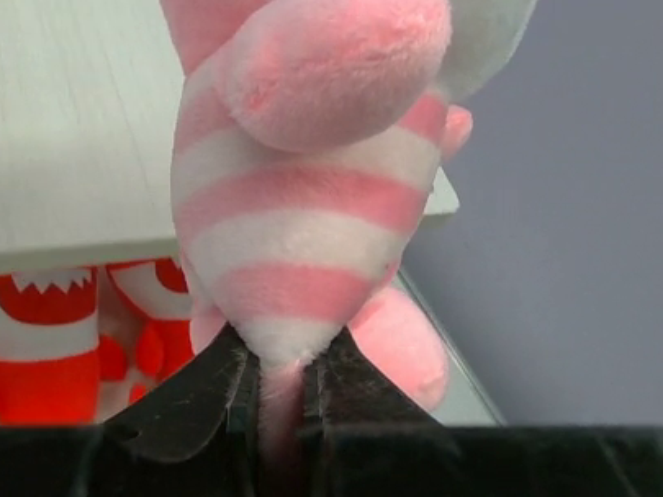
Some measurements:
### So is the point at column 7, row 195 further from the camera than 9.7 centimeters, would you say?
Yes

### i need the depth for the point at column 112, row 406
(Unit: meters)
About 0.481 meters

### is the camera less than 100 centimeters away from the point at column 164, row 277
Yes

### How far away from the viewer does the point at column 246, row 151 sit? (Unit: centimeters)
About 10.6 centimeters

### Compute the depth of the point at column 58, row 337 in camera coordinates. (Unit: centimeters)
About 41.8 centimeters

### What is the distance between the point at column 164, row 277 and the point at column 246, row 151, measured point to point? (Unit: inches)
About 15.3 inches

